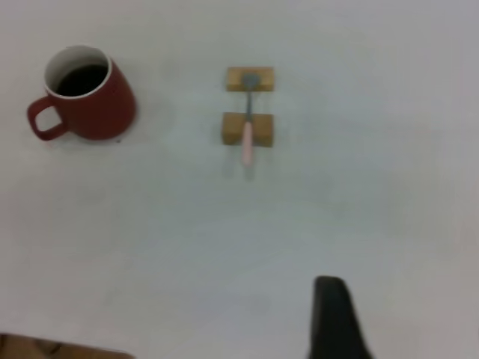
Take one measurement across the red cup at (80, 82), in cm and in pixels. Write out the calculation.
Real span ≈ 10.7 cm
Endpoints: (80, 45), (81, 137)
Span in pixels = √((81 - 80)² + (137 - 45)²) = 92 px
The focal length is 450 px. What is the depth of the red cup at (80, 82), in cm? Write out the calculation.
Depth = focal length · real span / span in pixels = 450 · 10.7 / 92 = 52.3 cm
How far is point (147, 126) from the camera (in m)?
0.567
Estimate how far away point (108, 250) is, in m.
0.502
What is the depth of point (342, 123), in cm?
55.6
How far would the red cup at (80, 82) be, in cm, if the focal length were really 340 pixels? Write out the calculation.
Depth = focal length · real span / span in pixels = 340 · 10.7 / 92 = 39.5 cm
